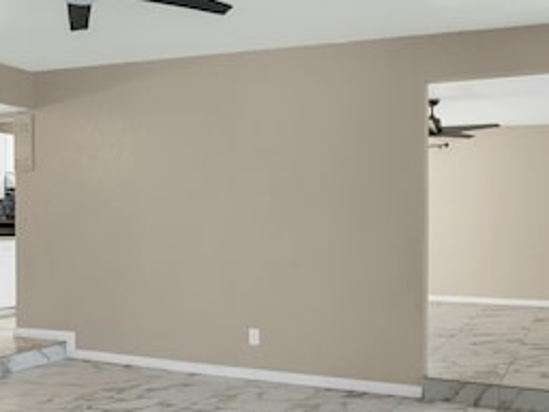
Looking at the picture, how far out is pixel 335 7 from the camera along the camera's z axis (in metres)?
4.49

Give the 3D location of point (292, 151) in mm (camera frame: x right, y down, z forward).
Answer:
(121, -396, 5420)

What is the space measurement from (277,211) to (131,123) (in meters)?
1.48

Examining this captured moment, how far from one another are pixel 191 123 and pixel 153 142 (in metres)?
0.38

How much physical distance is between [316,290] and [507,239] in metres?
4.87

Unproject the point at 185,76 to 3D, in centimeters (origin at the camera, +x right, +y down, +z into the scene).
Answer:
(-71, -101, 576)

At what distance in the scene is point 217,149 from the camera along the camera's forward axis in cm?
566

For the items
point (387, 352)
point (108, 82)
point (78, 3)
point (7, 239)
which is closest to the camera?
point (78, 3)

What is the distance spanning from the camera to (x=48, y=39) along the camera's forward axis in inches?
204

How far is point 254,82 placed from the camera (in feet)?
18.1

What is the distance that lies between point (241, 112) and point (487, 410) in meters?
2.70

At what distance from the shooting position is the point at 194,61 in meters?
5.75

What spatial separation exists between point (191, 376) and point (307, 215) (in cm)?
153

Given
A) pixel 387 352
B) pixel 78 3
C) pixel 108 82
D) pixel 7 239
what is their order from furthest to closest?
pixel 7 239
pixel 108 82
pixel 387 352
pixel 78 3

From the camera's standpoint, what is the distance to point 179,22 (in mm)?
4769

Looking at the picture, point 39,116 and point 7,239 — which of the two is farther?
point 7,239

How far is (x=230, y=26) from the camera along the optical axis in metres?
4.90

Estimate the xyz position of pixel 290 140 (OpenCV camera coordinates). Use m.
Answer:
(0.11, -0.47, 5.43)

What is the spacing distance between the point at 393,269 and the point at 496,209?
4.81 meters

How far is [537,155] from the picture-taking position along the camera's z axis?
9.31 metres

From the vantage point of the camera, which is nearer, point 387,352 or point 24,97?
point 387,352

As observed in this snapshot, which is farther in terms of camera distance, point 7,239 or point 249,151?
point 7,239

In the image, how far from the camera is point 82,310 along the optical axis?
610 centimetres
